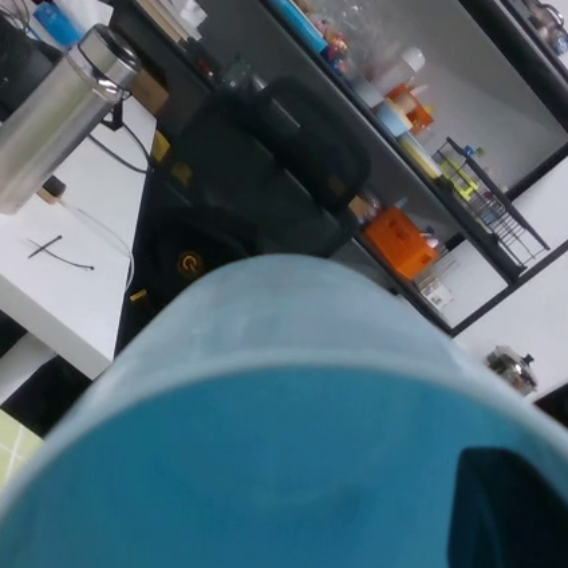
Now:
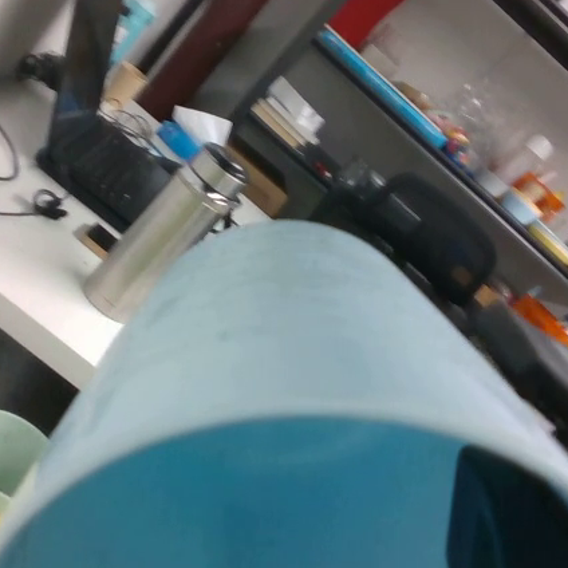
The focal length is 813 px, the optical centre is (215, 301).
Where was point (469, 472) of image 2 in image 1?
on the gripper
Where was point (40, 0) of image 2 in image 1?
out of view
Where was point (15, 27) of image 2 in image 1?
out of view
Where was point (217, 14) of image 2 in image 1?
out of view
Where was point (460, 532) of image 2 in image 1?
on the gripper
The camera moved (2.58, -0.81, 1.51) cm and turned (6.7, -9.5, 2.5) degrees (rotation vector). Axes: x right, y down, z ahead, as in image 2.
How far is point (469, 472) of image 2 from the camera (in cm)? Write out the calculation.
Same point in image 1: it moves with the camera, so can't triangulate
Estimated depth: about 11.0 cm
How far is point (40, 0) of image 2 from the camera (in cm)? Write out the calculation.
Same point in image 1: out of view, so can't triangulate
Estimated depth: about 142.4 cm
